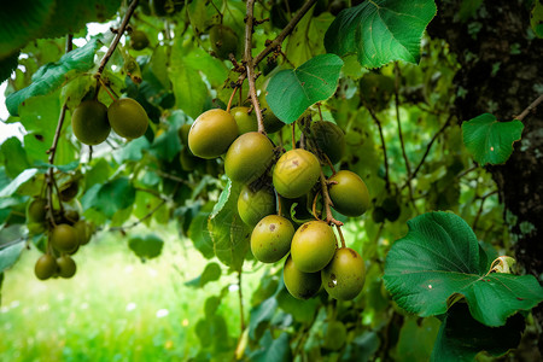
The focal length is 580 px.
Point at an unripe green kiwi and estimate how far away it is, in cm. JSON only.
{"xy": [344, 274], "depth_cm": 55.3}
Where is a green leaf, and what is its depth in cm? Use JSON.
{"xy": [54, 75], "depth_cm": 64.7}
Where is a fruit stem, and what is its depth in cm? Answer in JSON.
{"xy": [327, 202], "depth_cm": 57.7}
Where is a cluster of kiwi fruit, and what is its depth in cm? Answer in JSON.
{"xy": [290, 190], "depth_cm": 54.4}
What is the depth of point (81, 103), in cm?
70.7
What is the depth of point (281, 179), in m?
0.541
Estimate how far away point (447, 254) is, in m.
0.625
